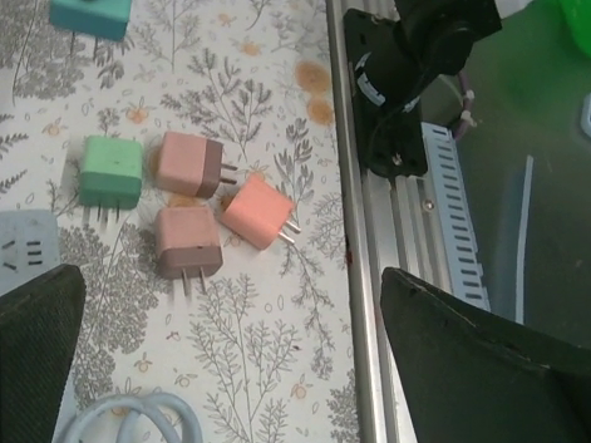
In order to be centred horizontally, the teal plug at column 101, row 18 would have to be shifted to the right.
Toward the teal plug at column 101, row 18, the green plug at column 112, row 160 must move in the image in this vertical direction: up.
